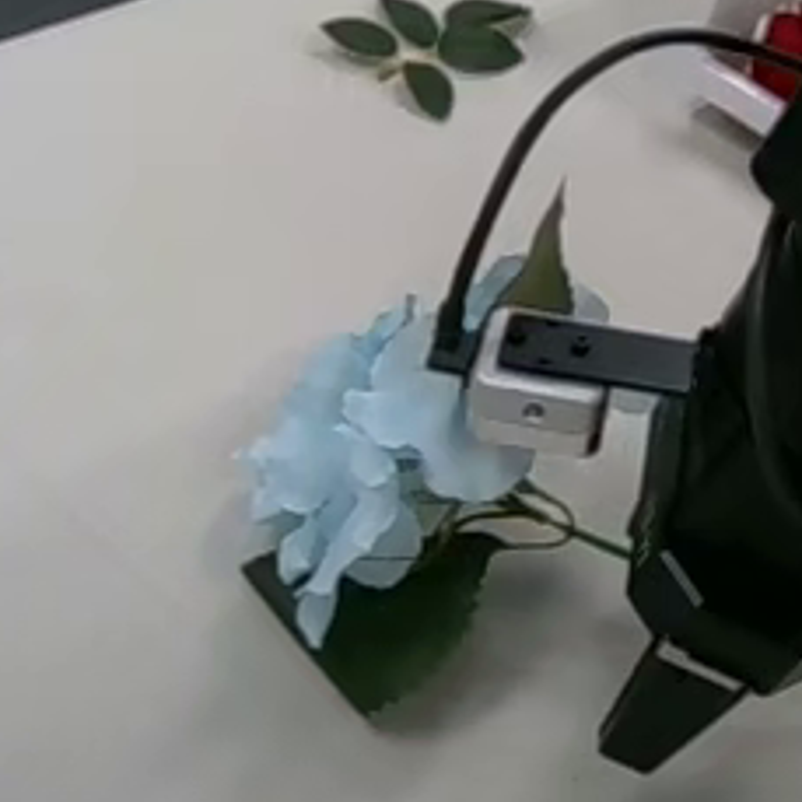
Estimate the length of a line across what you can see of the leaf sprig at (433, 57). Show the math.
Physical span ≈ 10.9 cm
Edge pixels: (340, 54), (522, 61)
Apparent span = √((522 - 340)² + (61 - 54)²) = 182 px
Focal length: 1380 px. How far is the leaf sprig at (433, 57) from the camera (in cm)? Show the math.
Distance = focal length · physical span / apparent span = 1380 · 10.9 / 182 = 82.6 cm
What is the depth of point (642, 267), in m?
0.708
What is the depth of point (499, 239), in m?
0.692
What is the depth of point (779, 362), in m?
0.365
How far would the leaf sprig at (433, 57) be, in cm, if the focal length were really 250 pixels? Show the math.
Distance = focal length · physical span / apparent span = 250 · 10.9 / 182 = 15.0 cm
